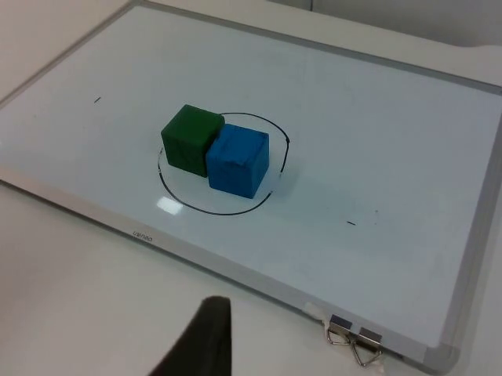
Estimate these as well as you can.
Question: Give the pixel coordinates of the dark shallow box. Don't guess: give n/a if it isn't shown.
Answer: n/a

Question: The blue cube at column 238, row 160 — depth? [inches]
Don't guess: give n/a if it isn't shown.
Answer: around 17.8 inches

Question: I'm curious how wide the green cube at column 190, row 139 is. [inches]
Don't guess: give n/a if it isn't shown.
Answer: around 2.1 inches

